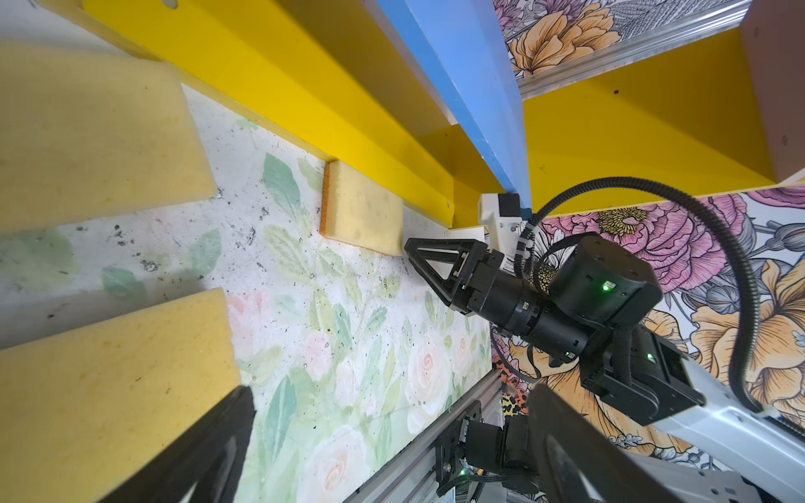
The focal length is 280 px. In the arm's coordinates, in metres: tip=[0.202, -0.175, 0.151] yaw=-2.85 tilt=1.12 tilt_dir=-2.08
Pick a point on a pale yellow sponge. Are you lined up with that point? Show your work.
Pale yellow sponge: pixel (107, 388)
Spot straight below the gripper: (208, 366)
Error right in the image ~ -0.040 m
Error up in the image ~ -0.002 m
Image right, in the arm's axes = (cos(yaw), sin(yaw)) = (cos(-2.85), sin(-2.85)) = (-0.958, -0.287)
Image up, in the arm's axes = (-sin(yaw), cos(yaw)) = (0.287, -0.958)
Move = error right * image right + error up * image up = -0.040 * (-0.958, -0.287) + (-0.002) * (0.287, -0.958) = (0.038, 0.013) m
New position = tip + move = (0.202, -0.175) + (0.038, 0.013) = (0.240, -0.162) m
Distance to move = sqrt(0.038**2 + 0.013**2) = 0.040 m
Lined up (within 0.02 m)? 0.040 >= 0.02, so no
